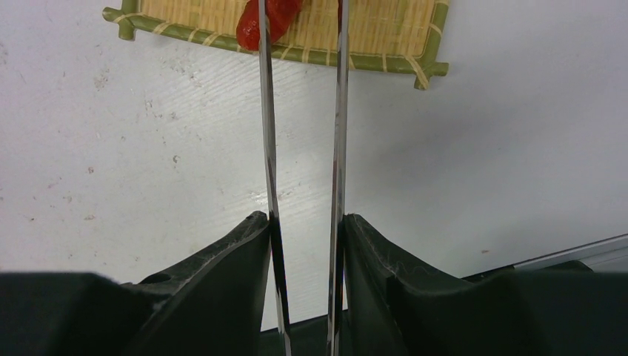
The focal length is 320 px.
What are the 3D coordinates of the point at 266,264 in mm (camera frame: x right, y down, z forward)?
(-18, 36, 132)

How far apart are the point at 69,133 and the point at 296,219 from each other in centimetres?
20.0

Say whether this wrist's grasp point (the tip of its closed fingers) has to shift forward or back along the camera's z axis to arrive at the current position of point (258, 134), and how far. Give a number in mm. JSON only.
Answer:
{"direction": "forward", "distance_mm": 99}

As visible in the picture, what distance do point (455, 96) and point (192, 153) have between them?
20.5 cm

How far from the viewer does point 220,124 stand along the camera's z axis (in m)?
0.249

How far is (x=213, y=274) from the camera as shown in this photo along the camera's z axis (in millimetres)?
76

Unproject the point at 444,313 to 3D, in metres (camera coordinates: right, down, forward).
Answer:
(0.019, 0.019, 0.045)

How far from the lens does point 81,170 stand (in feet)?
0.887

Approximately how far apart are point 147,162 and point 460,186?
0.250m

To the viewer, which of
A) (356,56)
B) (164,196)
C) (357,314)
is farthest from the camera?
(164,196)

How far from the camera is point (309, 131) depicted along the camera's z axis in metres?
0.245

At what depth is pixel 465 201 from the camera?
0.249 metres

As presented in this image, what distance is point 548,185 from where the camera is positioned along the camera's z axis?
0.788ft

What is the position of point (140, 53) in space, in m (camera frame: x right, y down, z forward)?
(-0.129, -0.093, 0.239)

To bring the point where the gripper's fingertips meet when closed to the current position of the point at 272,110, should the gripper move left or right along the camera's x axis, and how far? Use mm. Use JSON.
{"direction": "left", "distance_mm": 27}

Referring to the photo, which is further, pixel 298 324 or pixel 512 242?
pixel 298 324

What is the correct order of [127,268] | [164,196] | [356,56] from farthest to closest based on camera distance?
1. [127,268]
2. [164,196]
3. [356,56]

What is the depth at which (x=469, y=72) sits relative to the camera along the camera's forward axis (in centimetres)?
22.3

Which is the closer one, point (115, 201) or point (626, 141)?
point (626, 141)

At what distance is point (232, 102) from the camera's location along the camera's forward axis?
0.244 meters

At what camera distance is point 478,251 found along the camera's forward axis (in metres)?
0.260

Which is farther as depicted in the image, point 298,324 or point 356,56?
point 298,324

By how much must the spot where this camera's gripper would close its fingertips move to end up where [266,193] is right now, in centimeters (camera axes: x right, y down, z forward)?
(-3.3, -0.5, 11.0)

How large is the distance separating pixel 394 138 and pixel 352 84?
0.051 metres

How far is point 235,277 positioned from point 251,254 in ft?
0.059

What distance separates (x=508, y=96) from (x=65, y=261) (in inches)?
15.79

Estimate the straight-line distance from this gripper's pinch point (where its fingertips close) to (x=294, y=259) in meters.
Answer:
0.138
